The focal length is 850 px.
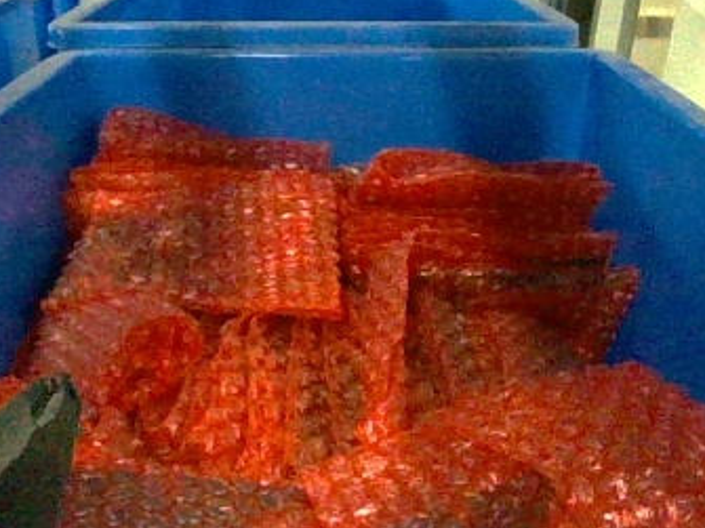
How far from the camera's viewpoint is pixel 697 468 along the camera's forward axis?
0.863ft

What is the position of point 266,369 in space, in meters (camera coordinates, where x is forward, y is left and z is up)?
(0.343, 0.035, -0.042)

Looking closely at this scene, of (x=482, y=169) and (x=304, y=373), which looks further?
(x=482, y=169)

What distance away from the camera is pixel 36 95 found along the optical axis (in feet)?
1.43

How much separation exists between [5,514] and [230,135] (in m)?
0.43

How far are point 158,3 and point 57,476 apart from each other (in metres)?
0.79

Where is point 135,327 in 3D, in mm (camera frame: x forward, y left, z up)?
(332, 85, -25)

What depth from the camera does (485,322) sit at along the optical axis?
419mm

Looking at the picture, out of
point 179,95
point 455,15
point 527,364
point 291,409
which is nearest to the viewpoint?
point 291,409

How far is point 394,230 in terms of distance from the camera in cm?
43.9

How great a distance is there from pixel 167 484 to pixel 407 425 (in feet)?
0.29

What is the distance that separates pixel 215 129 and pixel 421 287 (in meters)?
0.18

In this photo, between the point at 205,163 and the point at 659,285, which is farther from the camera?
the point at 205,163

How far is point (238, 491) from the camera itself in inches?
10.70

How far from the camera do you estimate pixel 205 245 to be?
1.368 ft

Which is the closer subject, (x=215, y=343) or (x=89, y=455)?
(x=89, y=455)

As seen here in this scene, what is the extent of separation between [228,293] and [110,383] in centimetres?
7.9

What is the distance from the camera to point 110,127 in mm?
487

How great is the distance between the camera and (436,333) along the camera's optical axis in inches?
15.67

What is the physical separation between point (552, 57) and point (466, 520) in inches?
13.76

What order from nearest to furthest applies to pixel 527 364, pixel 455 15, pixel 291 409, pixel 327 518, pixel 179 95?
pixel 327 518, pixel 291 409, pixel 527 364, pixel 179 95, pixel 455 15

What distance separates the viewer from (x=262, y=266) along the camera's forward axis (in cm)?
40.0

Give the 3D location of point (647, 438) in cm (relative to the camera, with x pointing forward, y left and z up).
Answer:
(27.5, -9.3, -5.5)
